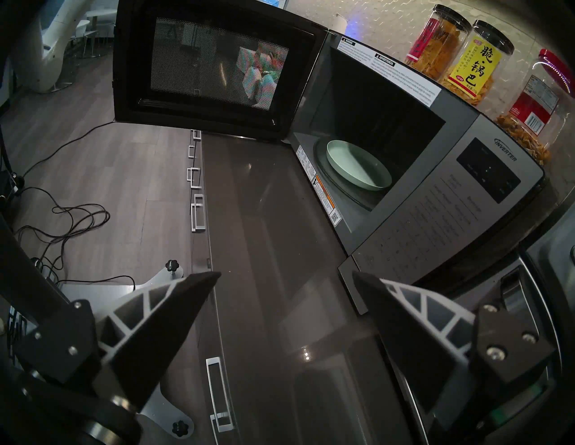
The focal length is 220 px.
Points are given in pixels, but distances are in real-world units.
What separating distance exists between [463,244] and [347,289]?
0.676 feet

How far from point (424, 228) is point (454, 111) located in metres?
0.15

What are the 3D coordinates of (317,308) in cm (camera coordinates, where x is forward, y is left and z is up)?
(32.3, -4.9, -13.8)

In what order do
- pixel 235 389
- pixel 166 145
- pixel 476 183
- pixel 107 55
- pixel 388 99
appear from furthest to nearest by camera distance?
pixel 107 55
pixel 166 145
pixel 388 99
pixel 235 389
pixel 476 183

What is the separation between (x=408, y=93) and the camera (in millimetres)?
282

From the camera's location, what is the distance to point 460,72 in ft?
1.08

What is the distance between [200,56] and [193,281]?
49.2cm

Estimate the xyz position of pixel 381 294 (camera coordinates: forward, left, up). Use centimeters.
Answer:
(8.4, -3.9, -3.1)

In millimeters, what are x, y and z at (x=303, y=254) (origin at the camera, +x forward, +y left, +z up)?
(383, -34, -65)

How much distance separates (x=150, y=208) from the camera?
1308 mm

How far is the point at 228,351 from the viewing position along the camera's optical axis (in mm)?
244

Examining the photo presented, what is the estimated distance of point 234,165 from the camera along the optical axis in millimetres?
481

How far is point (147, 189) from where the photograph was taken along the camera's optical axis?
4.580 feet

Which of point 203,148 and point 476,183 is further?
point 203,148

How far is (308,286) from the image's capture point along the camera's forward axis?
34.3cm

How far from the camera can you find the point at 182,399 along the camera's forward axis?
2.443 ft

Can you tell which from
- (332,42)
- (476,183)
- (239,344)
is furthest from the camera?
(332,42)

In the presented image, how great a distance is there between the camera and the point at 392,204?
313 millimetres

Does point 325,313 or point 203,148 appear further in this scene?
point 203,148

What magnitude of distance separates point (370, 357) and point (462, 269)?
189 millimetres

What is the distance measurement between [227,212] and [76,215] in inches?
52.06

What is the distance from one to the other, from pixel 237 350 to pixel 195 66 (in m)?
0.52

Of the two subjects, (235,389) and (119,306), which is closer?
(119,306)
